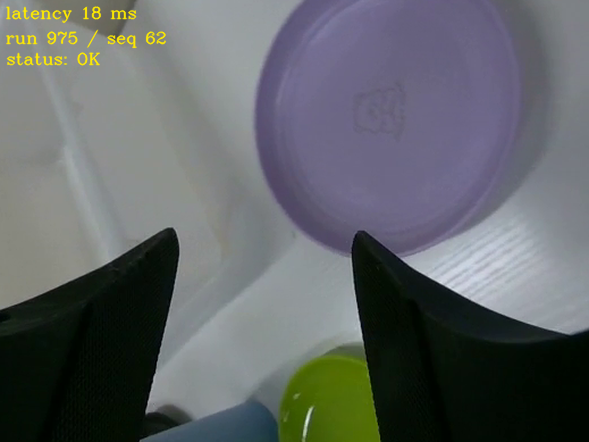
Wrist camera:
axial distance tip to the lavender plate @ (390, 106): 16.1 cm.
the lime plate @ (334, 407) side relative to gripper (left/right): Right.
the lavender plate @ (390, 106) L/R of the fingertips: Right.
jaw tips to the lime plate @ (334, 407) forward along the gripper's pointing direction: 0.6 cm.
